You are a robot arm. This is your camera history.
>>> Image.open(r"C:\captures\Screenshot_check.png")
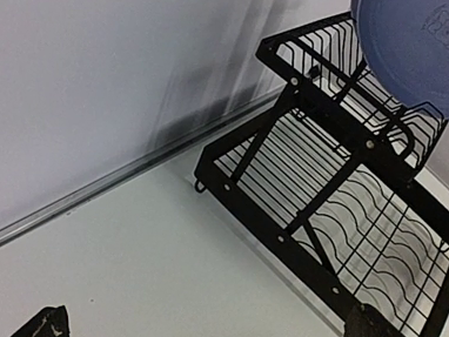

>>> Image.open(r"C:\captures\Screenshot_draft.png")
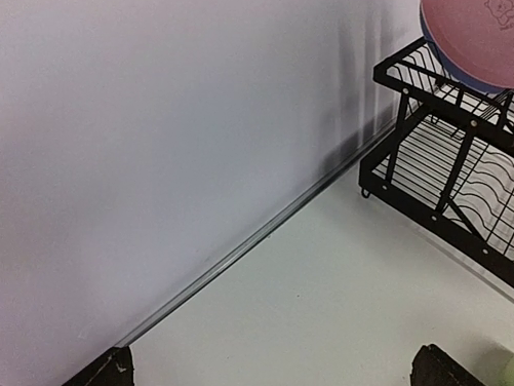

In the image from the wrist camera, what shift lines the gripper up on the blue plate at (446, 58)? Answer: Right: 22.3 cm, up: 7.7 cm
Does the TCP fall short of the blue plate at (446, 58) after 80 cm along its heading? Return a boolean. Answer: False
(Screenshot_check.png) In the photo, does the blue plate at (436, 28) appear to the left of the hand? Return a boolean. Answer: False
